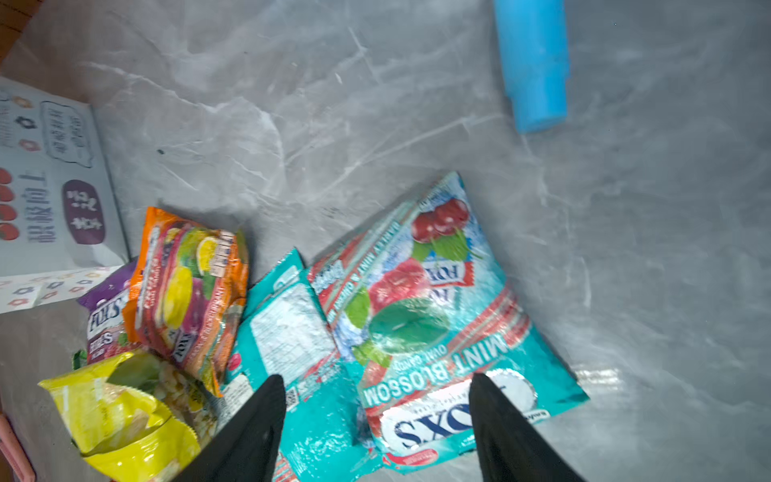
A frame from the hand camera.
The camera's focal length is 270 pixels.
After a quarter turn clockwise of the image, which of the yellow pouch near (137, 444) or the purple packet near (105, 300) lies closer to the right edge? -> The purple packet.
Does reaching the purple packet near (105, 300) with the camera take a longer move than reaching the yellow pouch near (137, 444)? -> Yes.
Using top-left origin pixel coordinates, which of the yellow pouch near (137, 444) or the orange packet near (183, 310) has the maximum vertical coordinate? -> The yellow pouch.
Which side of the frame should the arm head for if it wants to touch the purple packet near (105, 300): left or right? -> Left.
